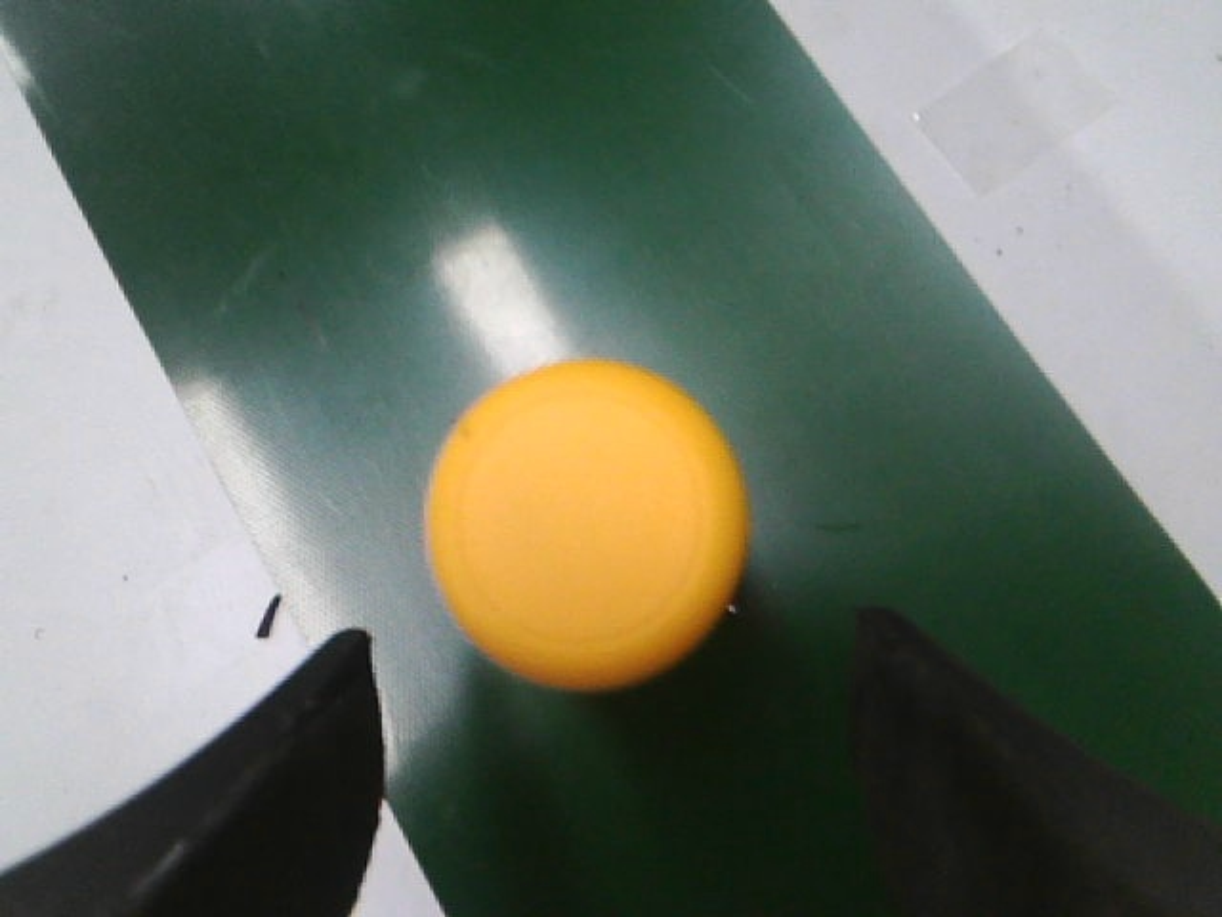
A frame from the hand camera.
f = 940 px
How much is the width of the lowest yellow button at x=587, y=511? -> 0.9in
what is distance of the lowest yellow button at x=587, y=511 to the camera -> 2.7in
